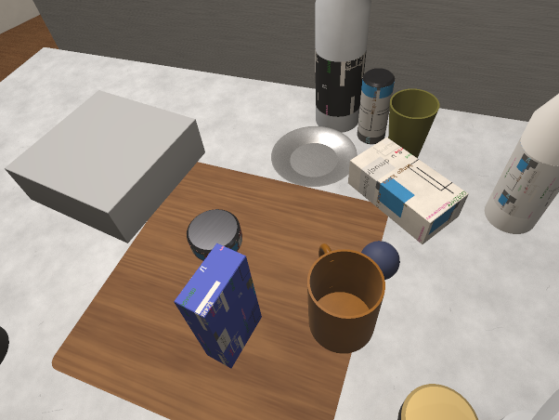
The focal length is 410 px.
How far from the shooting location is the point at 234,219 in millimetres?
646

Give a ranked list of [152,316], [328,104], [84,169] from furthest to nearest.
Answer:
1. [328,104]
2. [84,169]
3. [152,316]

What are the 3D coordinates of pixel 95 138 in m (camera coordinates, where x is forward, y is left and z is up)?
(0.719, 0.324, 0.125)

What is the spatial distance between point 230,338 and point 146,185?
1.008 feet

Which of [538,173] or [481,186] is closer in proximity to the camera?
[538,173]

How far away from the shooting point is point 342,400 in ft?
1.654

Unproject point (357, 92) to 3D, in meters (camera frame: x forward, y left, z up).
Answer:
(0.745, -0.141, 0.213)

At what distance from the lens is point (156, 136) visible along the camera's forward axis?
0.712m

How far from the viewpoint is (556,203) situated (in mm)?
663

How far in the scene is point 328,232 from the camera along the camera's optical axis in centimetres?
66.0

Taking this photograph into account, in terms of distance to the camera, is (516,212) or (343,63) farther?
(343,63)

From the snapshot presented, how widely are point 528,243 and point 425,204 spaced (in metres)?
0.172

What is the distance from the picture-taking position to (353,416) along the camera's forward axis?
19.39 inches

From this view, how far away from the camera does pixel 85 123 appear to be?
74.9 cm

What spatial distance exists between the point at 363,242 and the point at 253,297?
0.703 ft

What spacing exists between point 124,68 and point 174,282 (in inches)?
25.09

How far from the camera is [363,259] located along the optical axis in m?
0.503
